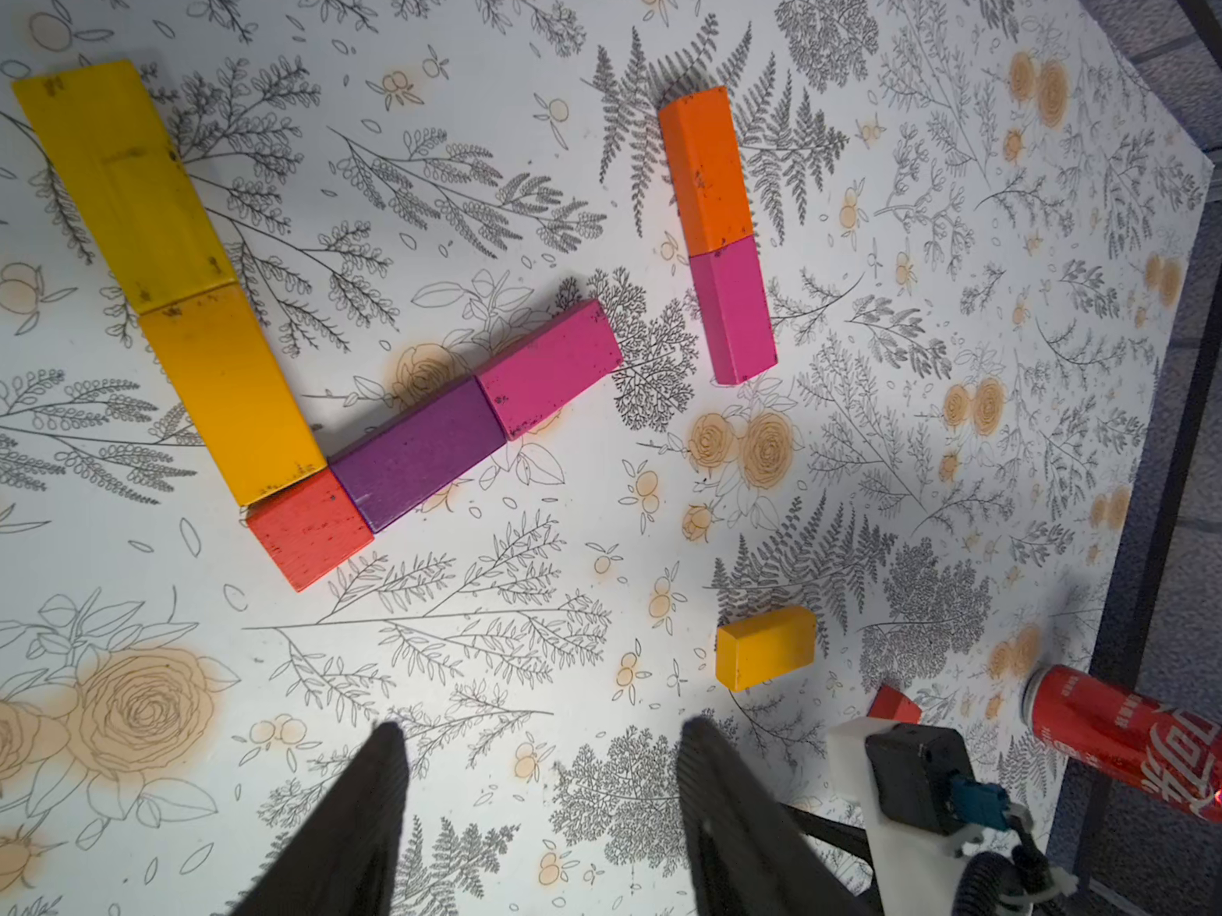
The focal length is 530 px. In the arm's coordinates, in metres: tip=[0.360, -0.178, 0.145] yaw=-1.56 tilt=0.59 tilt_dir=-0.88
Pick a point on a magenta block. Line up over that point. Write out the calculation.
Magenta block: at (567, 355)
Going straight down, the gripper lands at: (388, 551)
Gap right in the image ~ 0.069 m
Gap up in the image ~ 0.070 m
Image right, in the arm's axes = (cos(yaw), sin(yaw)) = (cos(-1.56), sin(-1.56)) = (0.011, -1.000)
Image up, in the arm's axes = (-sin(yaw), cos(yaw)) = (1.000, 0.011)
Move = gap right * image right + gap up * image up = 0.069 * (0.011, -1.000) + 0.070 * (1.000, 0.011) = (0.071, -0.068) m
New position = tip + move = (0.360, -0.178) + (0.071, -0.068) = (0.431, -0.246) m
Length of the move = sqrt(0.071**2 + (-0.068)**2) = 0.098 m
Lined up already (within 0.02 m)? 0.098 >= 0.02, so no
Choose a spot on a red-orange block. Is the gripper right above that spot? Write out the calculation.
Red-orange block: at (307, 524)
Going straight down, the gripper lands at: (388, 551)
Gap right in the image ~ -0.030 m
Gap up in the image ~ 0.017 m
Image right, in the arm's axes = (cos(yaw), sin(yaw)) = (cos(-1.56), sin(-1.56)) = (0.011, -1.000)
Image up, in the arm's axes = (-sin(yaw), cos(yaw)) = (1.000, 0.011)
Move = gap right * image right + gap up * image up = -0.030 * (0.011, -1.000) + 0.017 * (1.000, 0.011) = (0.017, 0.030) m
New position = tip + move = (0.360, -0.178) + (0.017, 0.030) = (0.377, -0.148) m
Length of the move = sqrt(0.017**2 + 0.030**2) = 0.034 m
Lined up (within 0.02 m)? 0.034 >= 0.02, so no
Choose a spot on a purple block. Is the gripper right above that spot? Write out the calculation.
Purple block: at (443, 436)
Going straight down, the gripper lands at: (388, 551)
Gap right in the image ~ 0.017 m
Gap up in the image ~ 0.043 m
Image right, in the arm's axes = (cos(yaw), sin(yaw)) = (cos(-1.56), sin(-1.56)) = (0.011, -1.000)
Image up, in the arm's axes = (-sin(yaw), cos(yaw)) = (1.000, 0.011)
Move = gap right * image right + gap up * image up = 0.017 * (0.011, -1.000) + 0.043 * (1.000, 0.011) = (0.043, -0.017) m
New position = tip + move = (0.360, -0.178) + (0.043, -0.017) = (0.403, -0.195) m
Length of the move = sqrt(0.043**2 + (-0.017)**2) = 0.046 m
Lined up (within 0.02 m)? 0.046 >= 0.02, so no
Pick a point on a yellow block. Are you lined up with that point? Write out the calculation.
Yellow block: at (89, 108)
Going straight down, the gripper lands at: (388, 551)
Gap right in the image ~ -0.079 m
Gap up in the image ~ 0.131 m
Image right, in the arm's axes = (cos(yaw), sin(yaw)) = (cos(-1.56), sin(-1.56)) = (0.011, -1.000)
Image up, in the arm's axes = (-sin(yaw), cos(yaw)) = (1.000, 0.011)
Move = gap right * image right + gap up * image up = -0.079 * (0.011, -1.000) + 0.131 * (1.000, 0.011) = (0.130, 0.080) m
New position = tip + move = (0.360, -0.178) + (0.130, 0.080) = (0.490, -0.098) m
Length of the move = sqrt(0.130**2 + 0.080**2) = 0.153 m
Lined up (within 0.02 m)? 0.153 >= 0.02, so no
